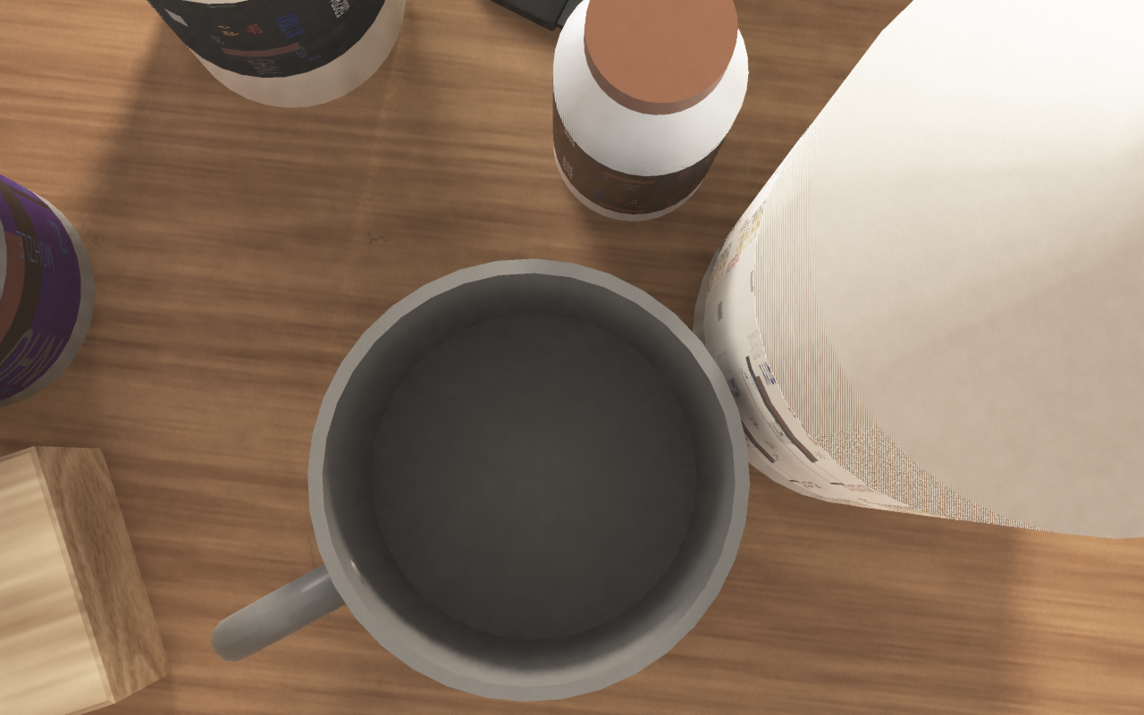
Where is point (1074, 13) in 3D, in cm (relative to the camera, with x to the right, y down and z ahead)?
(6.4, -4.4, 24.6)

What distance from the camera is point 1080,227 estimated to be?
22.8cm

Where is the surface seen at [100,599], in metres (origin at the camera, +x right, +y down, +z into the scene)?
(-0.111, 0.057, 0.452)

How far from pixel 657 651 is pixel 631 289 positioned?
74 millimetres

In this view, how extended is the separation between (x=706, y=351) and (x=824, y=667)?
0.458ft

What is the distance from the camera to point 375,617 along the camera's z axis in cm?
39.4

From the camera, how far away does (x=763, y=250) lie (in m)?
0.34

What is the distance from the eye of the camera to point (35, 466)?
0.44m

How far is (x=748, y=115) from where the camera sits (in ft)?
1.68

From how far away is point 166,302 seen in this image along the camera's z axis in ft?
1.66

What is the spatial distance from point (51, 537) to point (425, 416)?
10.6 cm

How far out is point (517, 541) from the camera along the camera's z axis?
0.50 meters

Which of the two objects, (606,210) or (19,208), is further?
(606,210)

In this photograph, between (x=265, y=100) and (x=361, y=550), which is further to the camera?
(x=265, y=100)

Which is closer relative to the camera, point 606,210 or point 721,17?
point 721,17

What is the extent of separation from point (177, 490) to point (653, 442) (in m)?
0.12

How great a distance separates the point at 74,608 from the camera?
43.5cm
